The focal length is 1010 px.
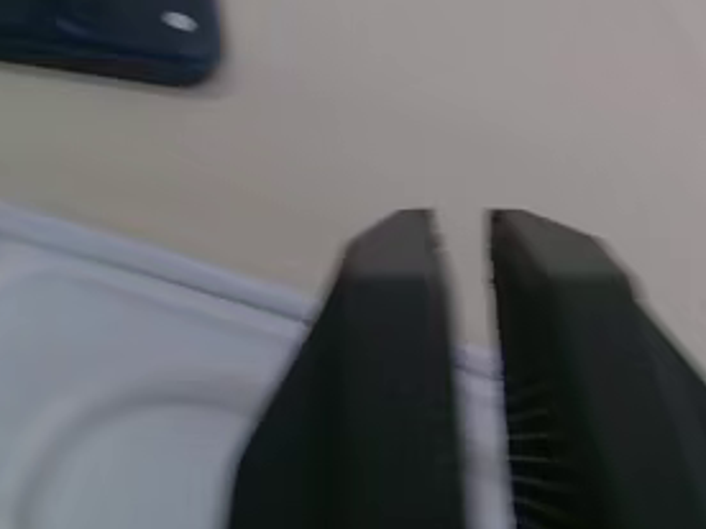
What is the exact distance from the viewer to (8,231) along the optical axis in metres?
0.20

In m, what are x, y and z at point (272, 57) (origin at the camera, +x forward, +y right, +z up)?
(0.264, -0.021, 0.055)

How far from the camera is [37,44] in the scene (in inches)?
9.14

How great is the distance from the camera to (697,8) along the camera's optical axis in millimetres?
367

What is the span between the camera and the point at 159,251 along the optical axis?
0.20 meters

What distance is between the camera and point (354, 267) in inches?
3.17

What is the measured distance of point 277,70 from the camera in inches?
10.28

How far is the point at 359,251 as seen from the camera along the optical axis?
84 mm

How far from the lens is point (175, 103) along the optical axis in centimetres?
24.1

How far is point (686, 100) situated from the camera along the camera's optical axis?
12.80 inches
